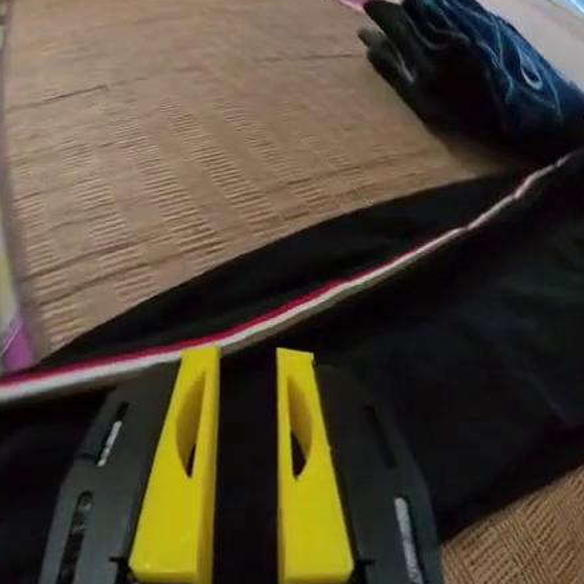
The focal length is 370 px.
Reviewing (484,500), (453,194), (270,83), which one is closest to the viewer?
(484,500)

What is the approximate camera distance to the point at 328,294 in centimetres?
27.6

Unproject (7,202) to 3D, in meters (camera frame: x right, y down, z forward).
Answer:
(-0.274, -0.098, 0.300)

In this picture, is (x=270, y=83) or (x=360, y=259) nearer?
(x=360, y=259)

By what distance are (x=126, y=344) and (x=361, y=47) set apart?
76.8cm

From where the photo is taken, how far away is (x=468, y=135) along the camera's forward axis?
52.8cm

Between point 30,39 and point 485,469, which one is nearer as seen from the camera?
point 485,469

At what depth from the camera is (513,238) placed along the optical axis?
39.8cm

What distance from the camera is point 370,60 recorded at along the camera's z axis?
645 millimetres

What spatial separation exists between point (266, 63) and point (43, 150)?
15.00 inches

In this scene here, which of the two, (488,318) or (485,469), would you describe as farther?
(488,318)

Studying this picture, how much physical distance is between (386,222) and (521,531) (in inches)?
11.56

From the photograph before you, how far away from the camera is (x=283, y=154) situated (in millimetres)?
410

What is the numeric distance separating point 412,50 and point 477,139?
0.164 metres

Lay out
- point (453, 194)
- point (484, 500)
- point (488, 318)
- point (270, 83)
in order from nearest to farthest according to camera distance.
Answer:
point (484, 500) < point (488, 318) < point (453, 194) < point (270, 83)

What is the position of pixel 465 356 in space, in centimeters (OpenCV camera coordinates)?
(14.8, 5.0, 29.9)

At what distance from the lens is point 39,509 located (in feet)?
0.507

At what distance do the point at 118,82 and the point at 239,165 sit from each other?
0.880 feet

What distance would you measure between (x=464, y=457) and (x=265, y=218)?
26.0cm

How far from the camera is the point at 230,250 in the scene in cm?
31.4

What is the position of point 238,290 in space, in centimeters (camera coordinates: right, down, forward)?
(-4.0, -0.1, 28.3)

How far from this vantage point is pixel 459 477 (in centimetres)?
23.4

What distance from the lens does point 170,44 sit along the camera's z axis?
0.572 m
